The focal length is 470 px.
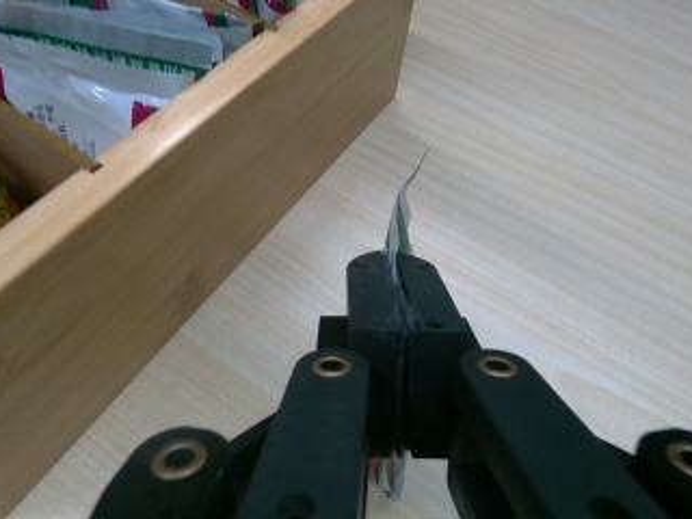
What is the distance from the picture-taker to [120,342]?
141 millimetres

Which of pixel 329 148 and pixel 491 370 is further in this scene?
pixel 329 148

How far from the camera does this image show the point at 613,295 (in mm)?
190

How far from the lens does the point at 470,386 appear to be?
0.220 feet

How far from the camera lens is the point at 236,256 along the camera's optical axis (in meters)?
0.179

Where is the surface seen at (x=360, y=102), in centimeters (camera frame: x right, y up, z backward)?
(0.6, 6.9, -20.7)

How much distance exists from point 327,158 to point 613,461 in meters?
0.173

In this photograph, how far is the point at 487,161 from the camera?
0.731ft

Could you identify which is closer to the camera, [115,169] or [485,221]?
[115,169]

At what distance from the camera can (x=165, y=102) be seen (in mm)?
129

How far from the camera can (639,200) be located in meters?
0.218

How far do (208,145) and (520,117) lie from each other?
6.86 inches

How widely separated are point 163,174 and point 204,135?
1.6 centimetres

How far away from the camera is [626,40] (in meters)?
0.284

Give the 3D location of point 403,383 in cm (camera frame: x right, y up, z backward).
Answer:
(1.0, -2.2, -8.2)

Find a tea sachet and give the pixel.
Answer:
(405, 221)

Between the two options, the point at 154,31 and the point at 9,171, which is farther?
the point at 9,171

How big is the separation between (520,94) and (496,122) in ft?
0.092
